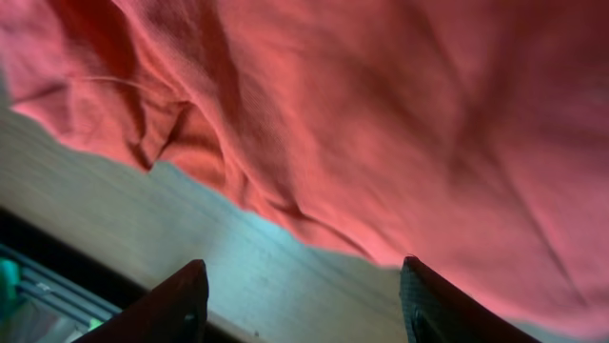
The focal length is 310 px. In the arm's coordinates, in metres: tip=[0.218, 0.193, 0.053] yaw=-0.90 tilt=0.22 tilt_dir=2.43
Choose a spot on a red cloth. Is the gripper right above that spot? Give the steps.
Red cloth: at (392, 122)
Going straight down, the gripper lands at: (331, 183)
Error right in the picture ≈ 0.025 m
Error up in the picture ≈ 0.032 m
Picture right, in the arm's axes = (cos(yaw), sin(yaw)) = (cos(-0.90), sin(-0.90)) = (0.622, -0.783)
Picture up, in the arm's axes = (-sin(yaw), cos(yaw)) = (0.783, 0.622)
Move = error right * picture right + error up * picture up = 0.025 * (0.622, -0.783) + 0.032 * (0.783, 0.622) = (0.041, 0.000) m
New position = tip + move = (0.218, 0.193) + (0.041, 0.000) = (0.259, 0.193) m
Distance to move = sqrt(0.041^2 + 0.000^2) = 0.041 m
Lined up (within 0.02 m)? 0.041 >= 0.02, so no
